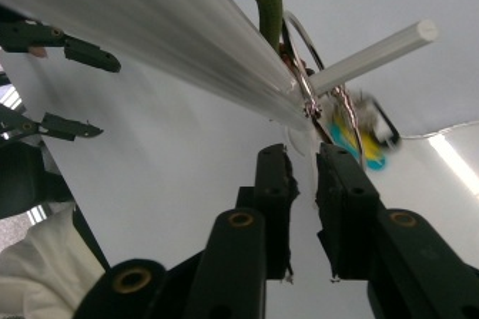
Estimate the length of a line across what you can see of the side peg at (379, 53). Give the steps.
Real size ≈ 4.4 cm
Edge pixels: (313, 87), (435, 26)
Size in pixels = √((435 - 313)² + (87 - 26)²) = 136 px
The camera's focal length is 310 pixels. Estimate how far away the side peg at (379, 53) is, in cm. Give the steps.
Distance from the camera = focal length × real size / size in pixels = 310 × 4.4 / 136 = 10.0 cm
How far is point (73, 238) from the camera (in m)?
0.42
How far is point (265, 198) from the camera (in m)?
0.08
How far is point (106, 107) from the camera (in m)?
0.32
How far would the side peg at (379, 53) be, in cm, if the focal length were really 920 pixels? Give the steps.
Distance from the camera = focal length × real size / size in pixels = 920 × 4.4 / 136 = 29.8 cm
